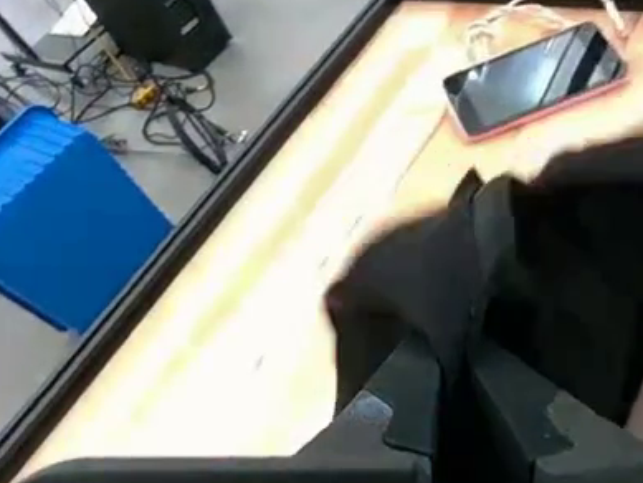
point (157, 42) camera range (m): 2.5
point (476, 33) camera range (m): 0.5
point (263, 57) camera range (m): 2.4
